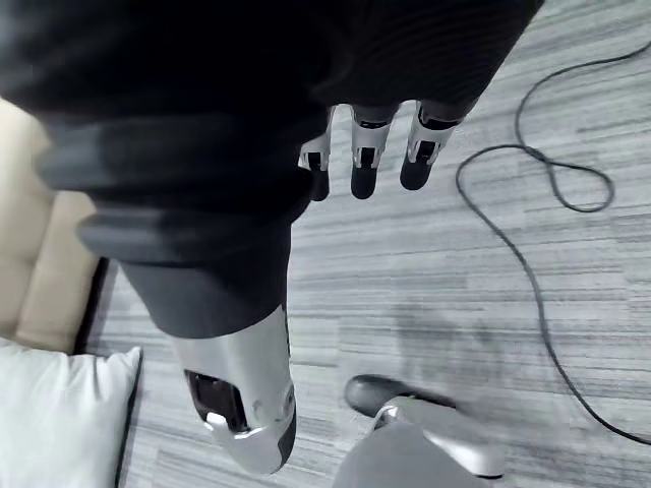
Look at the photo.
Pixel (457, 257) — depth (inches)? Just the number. 22.6
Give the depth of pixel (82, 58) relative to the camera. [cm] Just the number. 3.6
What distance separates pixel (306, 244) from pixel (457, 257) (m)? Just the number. 0.322
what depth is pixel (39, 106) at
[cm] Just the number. 4.3
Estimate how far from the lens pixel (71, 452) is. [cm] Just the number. 67.9
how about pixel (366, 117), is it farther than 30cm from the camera Nope.
